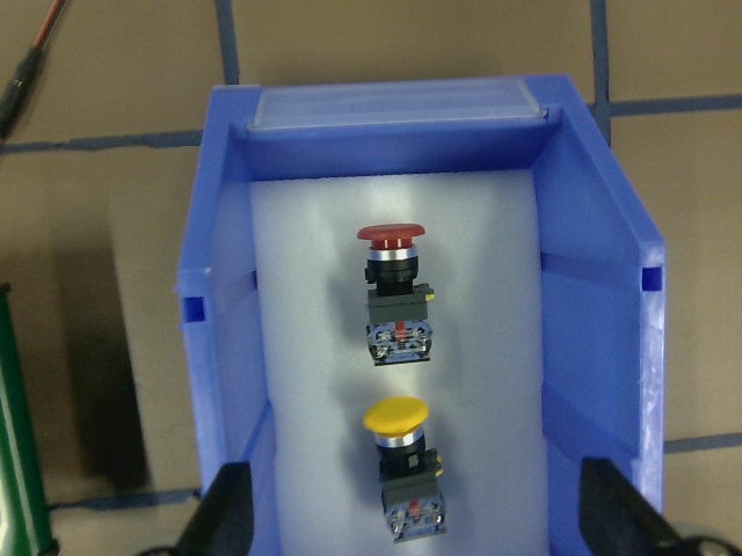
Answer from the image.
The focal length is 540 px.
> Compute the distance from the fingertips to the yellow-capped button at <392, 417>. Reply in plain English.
roughly 6.1 inches
